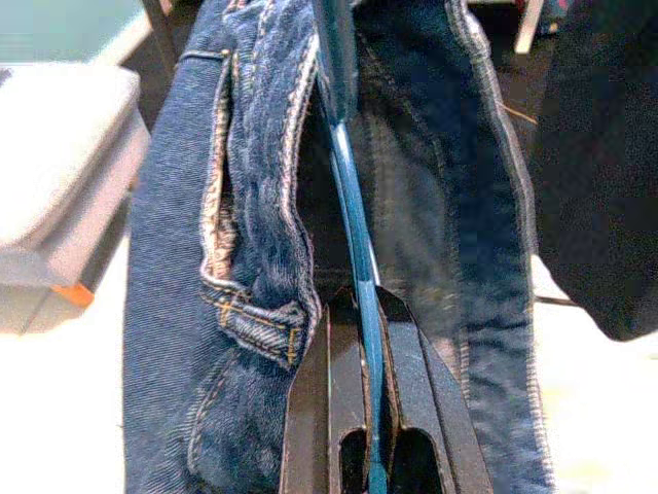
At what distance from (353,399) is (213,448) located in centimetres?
6.1

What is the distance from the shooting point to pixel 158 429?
123 millimetres

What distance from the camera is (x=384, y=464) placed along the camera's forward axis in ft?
0.232

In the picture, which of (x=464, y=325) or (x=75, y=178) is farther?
(x=75, y=178)

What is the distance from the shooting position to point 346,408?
0.068 metres

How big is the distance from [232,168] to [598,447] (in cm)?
88.8

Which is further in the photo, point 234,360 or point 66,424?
point 66,424

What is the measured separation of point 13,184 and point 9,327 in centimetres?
41.5

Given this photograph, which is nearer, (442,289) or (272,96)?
(272,96)

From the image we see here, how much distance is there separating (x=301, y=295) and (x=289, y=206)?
2.1 cm

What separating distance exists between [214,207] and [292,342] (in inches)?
2.46

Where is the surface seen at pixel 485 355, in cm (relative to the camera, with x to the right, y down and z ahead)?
(5.5, 4.0, 14.6)

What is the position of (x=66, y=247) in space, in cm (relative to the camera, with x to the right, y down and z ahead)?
(-51.3, 1.0, 80.4)

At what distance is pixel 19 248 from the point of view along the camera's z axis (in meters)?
0.694

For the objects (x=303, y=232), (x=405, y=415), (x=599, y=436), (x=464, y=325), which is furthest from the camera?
(x=599, y=436)

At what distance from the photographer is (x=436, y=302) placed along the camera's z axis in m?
0.155

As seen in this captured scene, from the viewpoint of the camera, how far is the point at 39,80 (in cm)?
92.5

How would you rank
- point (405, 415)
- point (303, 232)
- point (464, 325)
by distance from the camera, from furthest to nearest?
point (464, 325), point (303, 232), point (405, 415)

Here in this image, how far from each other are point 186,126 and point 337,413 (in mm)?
125

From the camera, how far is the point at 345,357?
0.075m

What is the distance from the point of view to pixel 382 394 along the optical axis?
7.4cm

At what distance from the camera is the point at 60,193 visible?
75.9 centimetres

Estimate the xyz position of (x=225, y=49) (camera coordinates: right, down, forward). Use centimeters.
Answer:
(-3.8, -6.9, 14.9)
